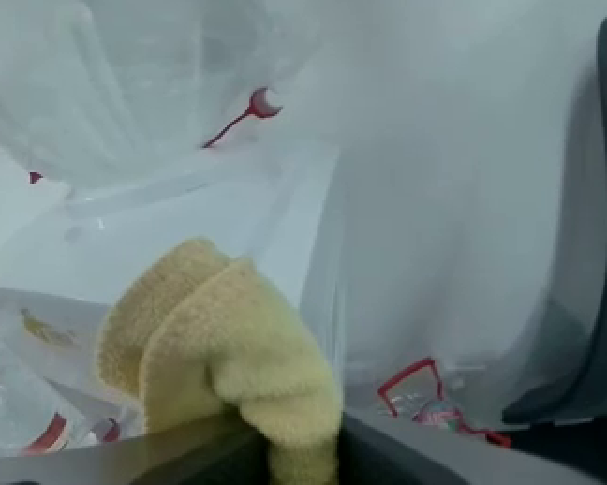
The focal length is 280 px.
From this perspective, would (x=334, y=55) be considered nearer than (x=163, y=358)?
No

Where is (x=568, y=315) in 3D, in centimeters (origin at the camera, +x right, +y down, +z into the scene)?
(45.2, 11.3, 36.6)

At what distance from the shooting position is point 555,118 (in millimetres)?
243

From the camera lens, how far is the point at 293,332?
86mm

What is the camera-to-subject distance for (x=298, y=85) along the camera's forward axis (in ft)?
0.93

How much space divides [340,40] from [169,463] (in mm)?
338

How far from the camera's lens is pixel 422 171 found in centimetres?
30.9

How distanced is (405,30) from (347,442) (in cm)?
33.7

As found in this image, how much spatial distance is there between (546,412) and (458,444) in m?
0.40

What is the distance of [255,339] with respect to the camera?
0.268ft

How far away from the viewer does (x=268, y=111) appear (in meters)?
0.18

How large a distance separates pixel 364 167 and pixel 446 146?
95 millimetres

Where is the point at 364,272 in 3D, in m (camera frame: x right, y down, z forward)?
(0.086, 0.041, 0.391)

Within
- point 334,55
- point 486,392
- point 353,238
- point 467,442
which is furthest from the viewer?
point 486,392

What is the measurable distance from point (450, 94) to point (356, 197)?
0.504ft

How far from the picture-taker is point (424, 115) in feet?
0.92

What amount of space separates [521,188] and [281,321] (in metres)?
0.35

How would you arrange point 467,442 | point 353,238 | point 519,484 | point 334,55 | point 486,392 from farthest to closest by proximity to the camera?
point 486,392 > point 353,238 > point 334,55 > point 467,442 > point 519,484

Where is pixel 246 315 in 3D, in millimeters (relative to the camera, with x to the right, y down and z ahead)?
(-17, 22, 83)

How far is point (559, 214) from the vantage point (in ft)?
0.98

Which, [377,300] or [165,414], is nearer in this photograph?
[165,414]

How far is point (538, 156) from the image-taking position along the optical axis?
0.885 ft

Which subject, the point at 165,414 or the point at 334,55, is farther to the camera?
the point at 334,55
